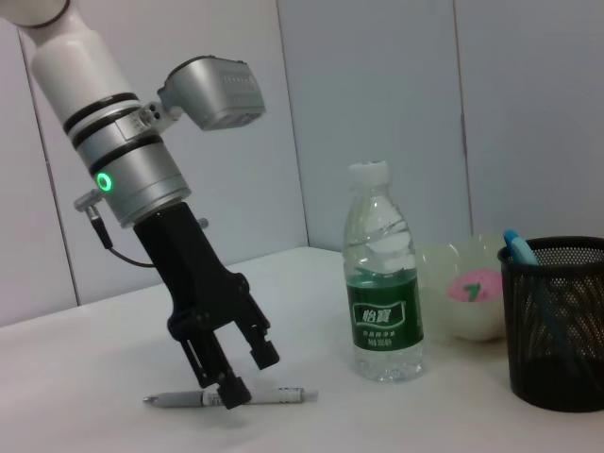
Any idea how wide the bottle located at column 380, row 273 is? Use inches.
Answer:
around 2.2 in
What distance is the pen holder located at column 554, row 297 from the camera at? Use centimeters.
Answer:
around 37.5 cm
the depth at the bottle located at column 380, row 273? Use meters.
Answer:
around 0.447 m
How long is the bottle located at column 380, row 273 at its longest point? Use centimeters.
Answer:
around 17.7 cm
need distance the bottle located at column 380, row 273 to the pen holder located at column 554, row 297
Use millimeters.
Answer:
around 126 mm
